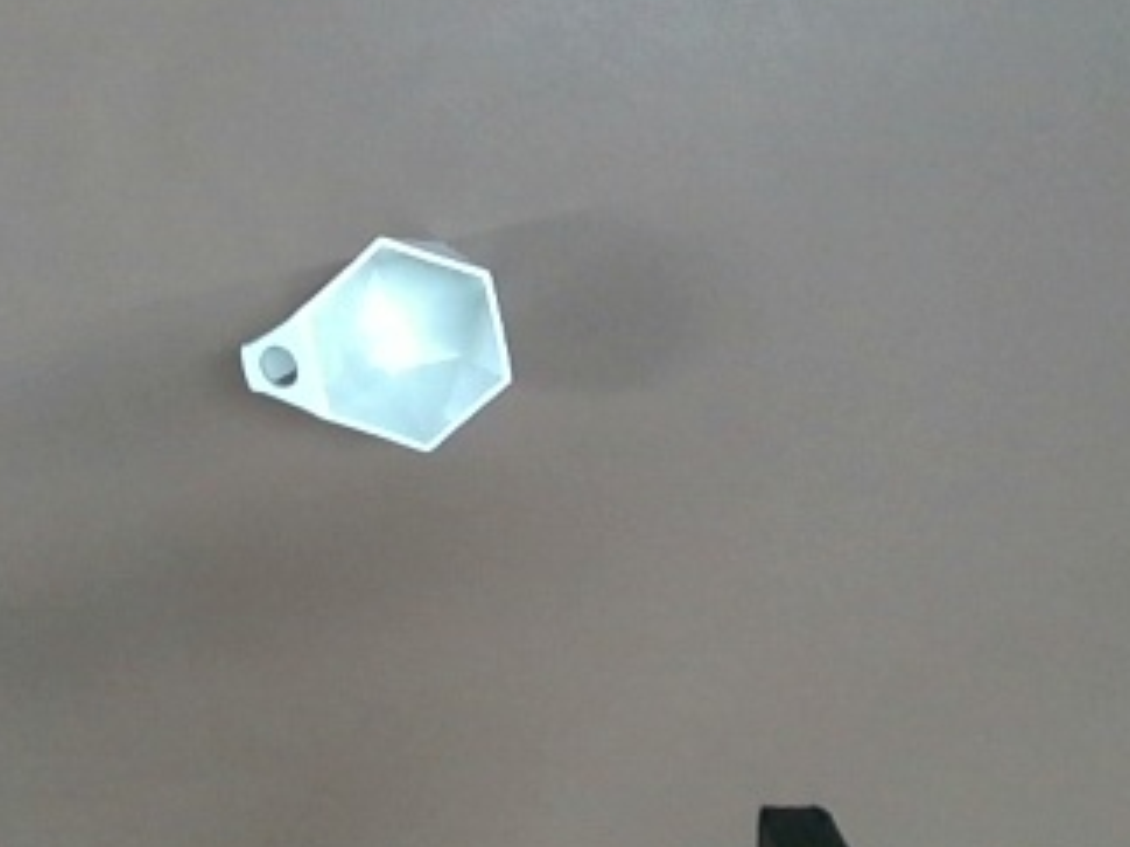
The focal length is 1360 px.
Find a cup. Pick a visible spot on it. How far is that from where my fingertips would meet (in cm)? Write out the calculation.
Where the fingertips would meet: pixel (360, 834), depth ≈ 16.4 cm
Cup: pixel (397, 351), depth ≈ 62.2 cm
Ahead = object depth - fingertip depth = 62.2 - 16.4 = 45.8 cm
Right of the fingertips ≈ -1.3 cm
Down from the fingertips ≈ -5.5 cm
Distance = √(ahead² + right² + down²) = √(45.8² + (-1.3)² + (-5.5)²) = 46.1 cm
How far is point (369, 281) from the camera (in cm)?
62.0
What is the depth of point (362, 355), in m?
0.61
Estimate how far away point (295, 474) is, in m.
0.65
